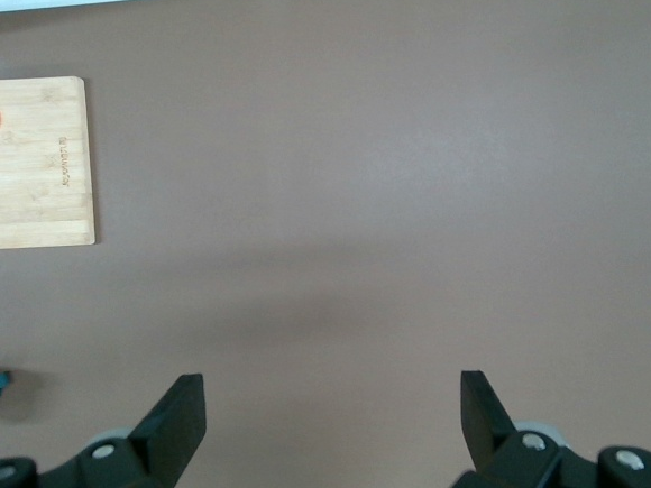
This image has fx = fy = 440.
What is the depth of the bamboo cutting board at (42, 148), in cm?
63.2
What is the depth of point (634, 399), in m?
0.619
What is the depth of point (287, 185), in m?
0.621
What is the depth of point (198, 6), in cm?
61.4
